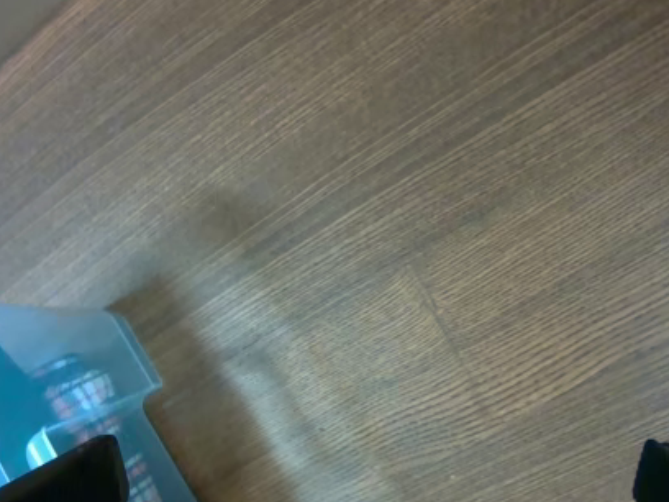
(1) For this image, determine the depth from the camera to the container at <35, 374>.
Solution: around 11.3 in
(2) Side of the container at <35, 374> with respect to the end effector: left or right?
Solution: left
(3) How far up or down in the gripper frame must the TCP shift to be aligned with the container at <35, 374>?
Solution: 3.9 in down
